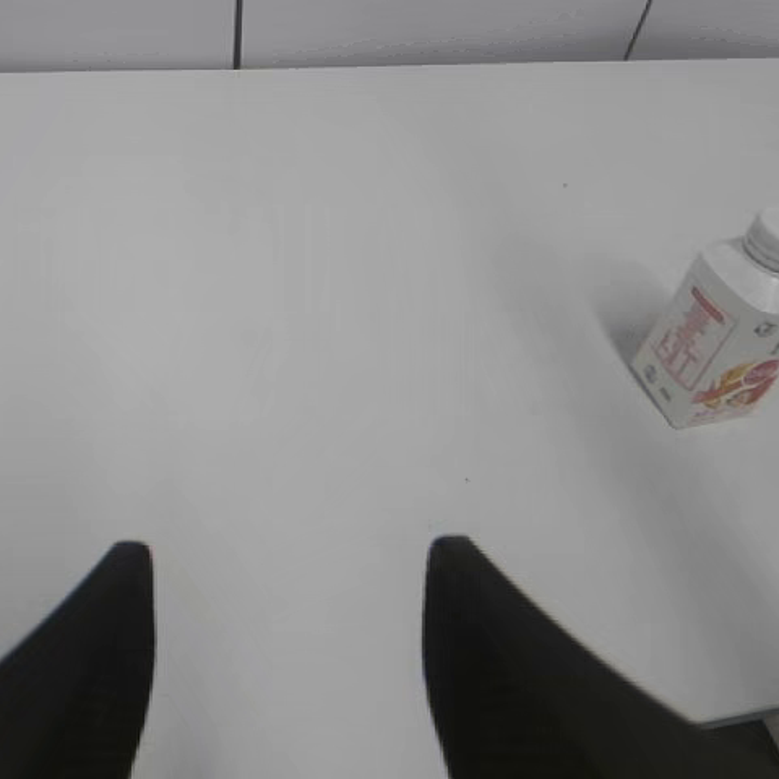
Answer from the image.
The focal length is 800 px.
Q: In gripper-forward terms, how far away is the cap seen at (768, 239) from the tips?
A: 289 mm.
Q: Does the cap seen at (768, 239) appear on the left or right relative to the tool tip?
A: That's right.
